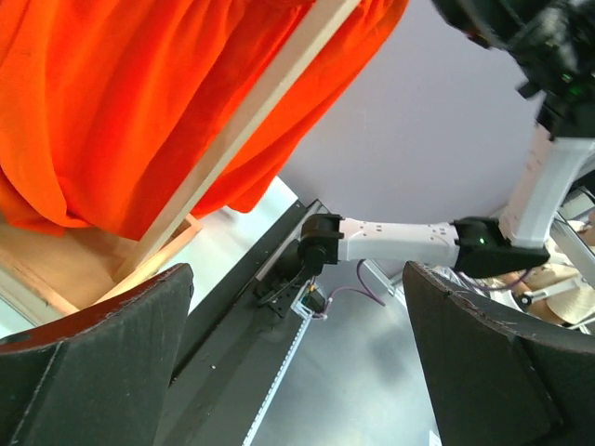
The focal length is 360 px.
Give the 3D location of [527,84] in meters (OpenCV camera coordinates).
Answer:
(0.287, -0.155, 0.428)

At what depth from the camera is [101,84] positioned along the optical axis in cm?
30.5

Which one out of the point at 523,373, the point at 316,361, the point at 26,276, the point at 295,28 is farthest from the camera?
the point at 316,361

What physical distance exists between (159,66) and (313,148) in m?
0.600

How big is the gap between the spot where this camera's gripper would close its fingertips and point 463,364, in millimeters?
77

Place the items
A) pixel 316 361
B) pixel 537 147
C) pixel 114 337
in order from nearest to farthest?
1. pixel 114 337
2. pixel 537 147
3. pixel 316 361

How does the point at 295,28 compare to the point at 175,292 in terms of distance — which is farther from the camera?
the point at 295,28

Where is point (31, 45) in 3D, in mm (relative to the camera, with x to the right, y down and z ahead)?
(-165, -108, 240)

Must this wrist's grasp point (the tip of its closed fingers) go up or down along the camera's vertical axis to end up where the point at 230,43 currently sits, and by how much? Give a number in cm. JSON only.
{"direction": "up", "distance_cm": 16.0}

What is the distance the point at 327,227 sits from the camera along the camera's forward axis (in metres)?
0.606

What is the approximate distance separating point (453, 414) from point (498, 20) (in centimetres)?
35.7

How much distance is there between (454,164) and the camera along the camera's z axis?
78.5 centimetres

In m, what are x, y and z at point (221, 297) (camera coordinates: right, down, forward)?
(-0.104, 0.129, 0.568)

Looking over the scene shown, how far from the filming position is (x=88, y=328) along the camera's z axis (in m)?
0.082

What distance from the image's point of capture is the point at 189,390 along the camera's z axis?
442 mm

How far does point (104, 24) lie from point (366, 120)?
2.035 ft

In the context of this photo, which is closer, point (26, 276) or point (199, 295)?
point (26, 276)

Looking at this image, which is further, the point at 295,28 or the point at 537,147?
the point at 537,147

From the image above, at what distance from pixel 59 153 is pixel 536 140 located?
0.552m

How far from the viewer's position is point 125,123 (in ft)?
1.049

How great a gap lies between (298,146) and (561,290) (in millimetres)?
939

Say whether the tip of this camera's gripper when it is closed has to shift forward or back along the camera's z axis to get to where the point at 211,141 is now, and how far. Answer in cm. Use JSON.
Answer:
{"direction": "forward", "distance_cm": 19.9}

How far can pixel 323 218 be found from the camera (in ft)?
2.030

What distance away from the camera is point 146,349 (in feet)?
0.350

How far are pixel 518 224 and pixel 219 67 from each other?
45.5cm

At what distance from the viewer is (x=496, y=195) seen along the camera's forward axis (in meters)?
0.784

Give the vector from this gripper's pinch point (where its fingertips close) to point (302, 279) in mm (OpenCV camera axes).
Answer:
(26, 93, 481)
